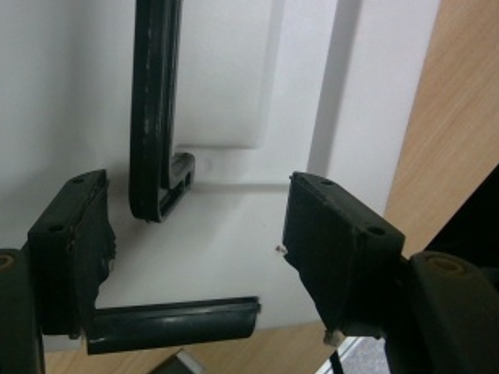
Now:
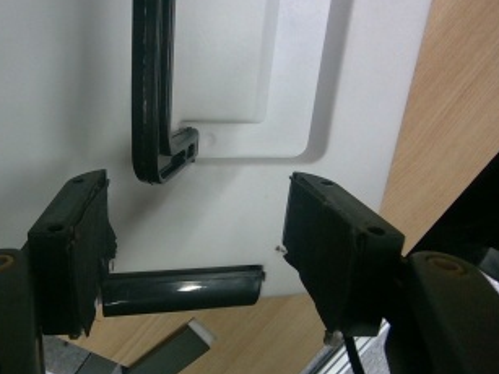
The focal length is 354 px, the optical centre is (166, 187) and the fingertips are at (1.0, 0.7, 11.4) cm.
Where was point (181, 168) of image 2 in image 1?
[179, 200]
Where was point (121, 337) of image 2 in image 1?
[104, 371]
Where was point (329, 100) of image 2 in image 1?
[330, 124]
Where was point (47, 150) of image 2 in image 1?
[31, 160]
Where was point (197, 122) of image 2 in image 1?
[193, 148]
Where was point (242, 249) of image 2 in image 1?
[239, 281]
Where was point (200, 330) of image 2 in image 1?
[189, 361]
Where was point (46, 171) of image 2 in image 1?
[30, 184]
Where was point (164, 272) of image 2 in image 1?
[157, 306]
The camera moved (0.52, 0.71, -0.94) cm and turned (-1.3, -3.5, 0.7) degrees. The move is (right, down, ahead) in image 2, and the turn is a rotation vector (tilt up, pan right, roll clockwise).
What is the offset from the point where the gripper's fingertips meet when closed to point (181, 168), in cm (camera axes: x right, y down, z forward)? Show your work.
Match in image 1: (179, 200)
Lens distortion: small
With the camera's turn undone = (179, 200) rotated by (1.3, 3.5, -0.7) degrees = (201, 192)
Parallax in y = 192 − 168 = 24 px
Pixels from centre = 192 − 187 = 5 px
Depth = (focal length × move down − pixels from centre × move ahead) ÷ parallax = (354 × 0.71 − 5 × (-0.94)) ÷ 24 = (251.34 − (-4.7)) ÷ 24 = 256.04 ÷ 24 = 10.7 cm
Right of the camera = (x − centre x) × depth ÷ focal length = (181 − 166) × 10.7 ÷ 354 = 0.5 cm
Down from the camera = (y − centre y) × depth ÷ focal length = (168 − 187) × 10.7 ÷ 354 = -0.6 cm
Offset = (right, down, depth) − fingertips = (0.5, -0.6, 10.7) − (1.0, 0.7, 11.4) = (-0.5, -1.3, -0.7) cm
Would the fingertips close on that exact spot? maybe
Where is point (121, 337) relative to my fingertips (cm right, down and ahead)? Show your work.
Match in image 1: (104, 371)
Lens distortion: small
With the camera's turn undone = (104, 371) rotated by (1.3, 3.5, -0.7) degrees = (129, 360)
Parallax in y = 360 − 337 = 23 px
Pixels from centre = 360 − 187 = 173 px
Depth = (focal length × move down − pixels from centre × move ahead) ÷ parallax = (354 × 0.71 − 173 × (-0.94)) ÷ 23 = (251.34 − (-162.62)) ÷ 23 = 413.96 ÷ 23 = 18.0 cm
Right of the camera = (x − centre x) × depth ÷ focal length = (121 − 166) × 18.0 ÷ 354 = -2.3 cm
Down from the camera = (y − centre y) × depth ÷ focal length = (337 − 187) × 18.0 ÷ 354 = 7.6 cm
Offset = (right, down, depth) − fingertips = (-2.3, 7.6, 18.0) − (1.0, 0.7, 11.4) = (-3.3, 6.9, 6.6) cm
Would the fingertips close on that exact spot? no
